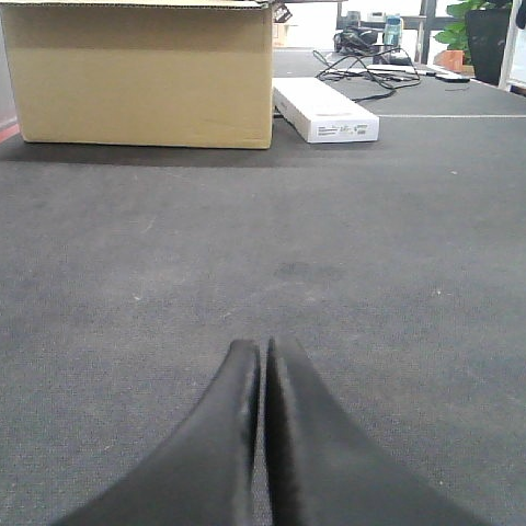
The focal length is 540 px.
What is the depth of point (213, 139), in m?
0.99
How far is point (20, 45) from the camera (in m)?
0.92
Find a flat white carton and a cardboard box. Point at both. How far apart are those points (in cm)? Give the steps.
Flat white carton: at (324, 109), depth ≈ 112.5 cm
Cardboard box: at (141, 76), depth ≈ 93.9 cm
Difference across the image ≈ 33.6 cm
Depth difference = 112.5 - 93.9 = 18.6 cm
Total distance = sqrt(difference across the image^2 + depth difference^2) = sqrt(33.6^2 + 18.6^2) = 38.4 cm
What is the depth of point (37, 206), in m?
0.71
